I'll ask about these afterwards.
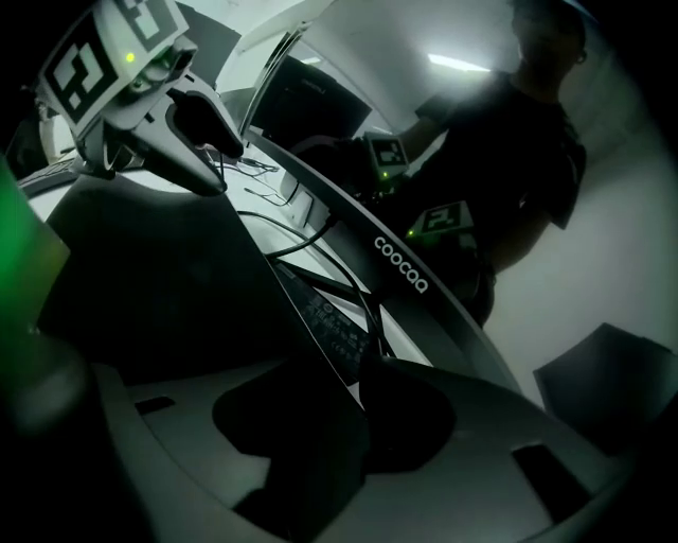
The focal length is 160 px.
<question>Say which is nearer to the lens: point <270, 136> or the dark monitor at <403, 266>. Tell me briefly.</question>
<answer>The dark monitor at <403, 266> is nearer.</answer>
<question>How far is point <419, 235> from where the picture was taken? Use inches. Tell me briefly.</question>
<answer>It's 3.4 inches away.</answer>
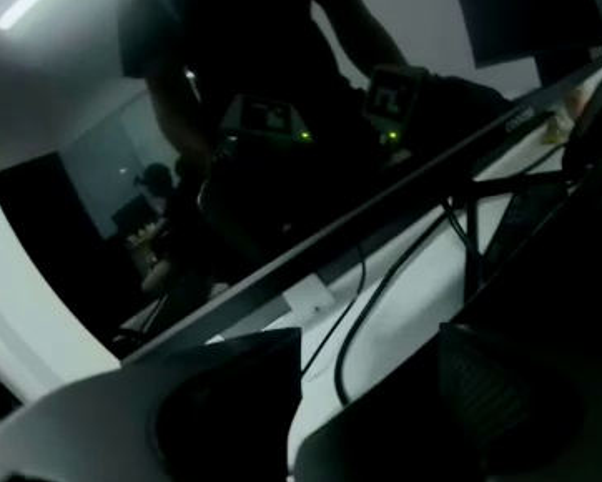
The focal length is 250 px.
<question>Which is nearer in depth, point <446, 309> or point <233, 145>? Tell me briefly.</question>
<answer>Point <233, 145>, it seems.</answer>
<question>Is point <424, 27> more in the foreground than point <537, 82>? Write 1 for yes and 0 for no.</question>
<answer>1</answer>
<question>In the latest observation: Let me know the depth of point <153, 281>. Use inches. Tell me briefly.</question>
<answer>That's 4.7 inches.</answer>
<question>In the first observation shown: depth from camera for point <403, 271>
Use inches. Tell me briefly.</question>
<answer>Somewhere near 3.7 inches.</answer>
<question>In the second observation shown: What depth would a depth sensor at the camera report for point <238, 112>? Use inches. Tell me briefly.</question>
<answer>I'd estimate 4.0 inches.</answer>
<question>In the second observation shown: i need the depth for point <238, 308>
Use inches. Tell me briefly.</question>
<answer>The camera is 5.3 inches from point <238, 308>.</answer>
